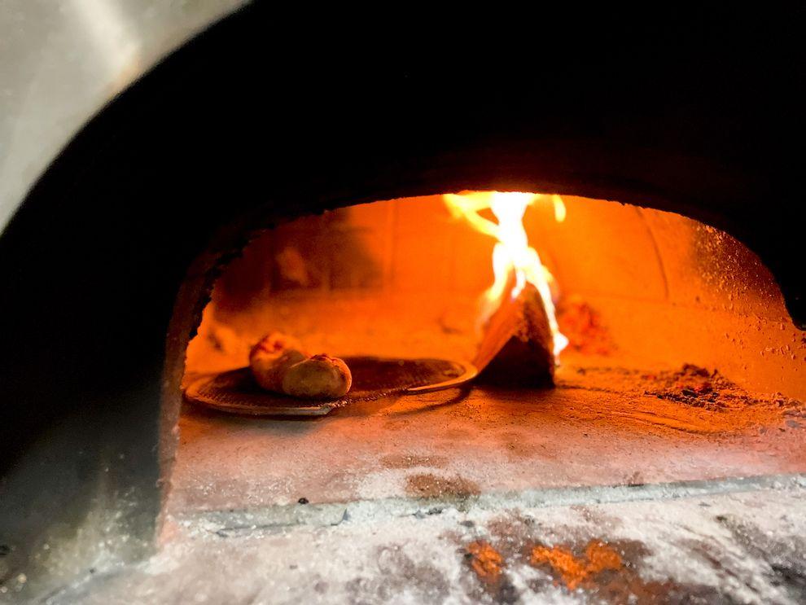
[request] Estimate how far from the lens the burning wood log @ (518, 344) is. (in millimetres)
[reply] 853 mm
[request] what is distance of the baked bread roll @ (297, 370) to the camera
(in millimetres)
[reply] 735 mm
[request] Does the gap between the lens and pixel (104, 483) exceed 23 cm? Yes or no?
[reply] Yes
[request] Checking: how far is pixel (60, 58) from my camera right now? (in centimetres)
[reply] 38.5 cm
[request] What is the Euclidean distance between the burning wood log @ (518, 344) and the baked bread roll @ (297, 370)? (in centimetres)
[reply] 27.9 cm
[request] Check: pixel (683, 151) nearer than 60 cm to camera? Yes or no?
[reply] Yes
